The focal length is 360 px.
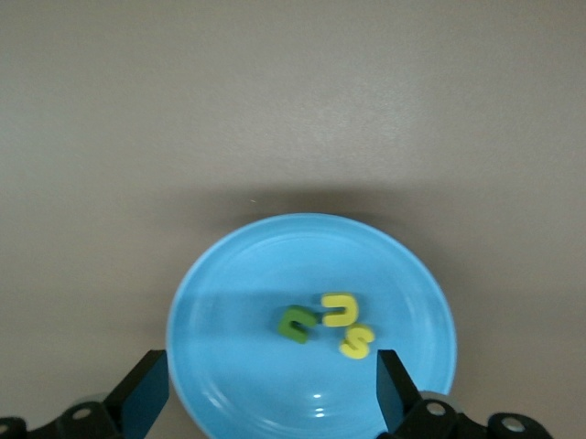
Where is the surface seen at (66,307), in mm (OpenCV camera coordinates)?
(-178, 65, 272)

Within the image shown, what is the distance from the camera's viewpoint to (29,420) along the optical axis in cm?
29.1

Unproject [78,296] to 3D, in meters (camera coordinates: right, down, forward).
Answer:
(-0.167, 0.056, 0.270)

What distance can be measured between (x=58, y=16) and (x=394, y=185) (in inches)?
10.00

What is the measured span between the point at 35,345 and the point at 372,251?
273 mm

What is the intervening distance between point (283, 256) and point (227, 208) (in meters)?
0.052

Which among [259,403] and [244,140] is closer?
[244,140]

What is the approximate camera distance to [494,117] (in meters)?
0.229

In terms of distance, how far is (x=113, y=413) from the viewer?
0.110 meters

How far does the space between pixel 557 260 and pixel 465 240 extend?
2.52 inches

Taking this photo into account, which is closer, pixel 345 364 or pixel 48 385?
pixel 345 364

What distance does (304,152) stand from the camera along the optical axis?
0.241 meters

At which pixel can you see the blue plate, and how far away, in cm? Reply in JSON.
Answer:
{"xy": [229, 366], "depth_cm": 26.3}

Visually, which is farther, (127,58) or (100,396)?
(100,396)

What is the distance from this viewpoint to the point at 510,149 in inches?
9.12

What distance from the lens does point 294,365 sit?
0.261m

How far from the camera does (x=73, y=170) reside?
0.254m

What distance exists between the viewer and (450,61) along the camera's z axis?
0.226 m
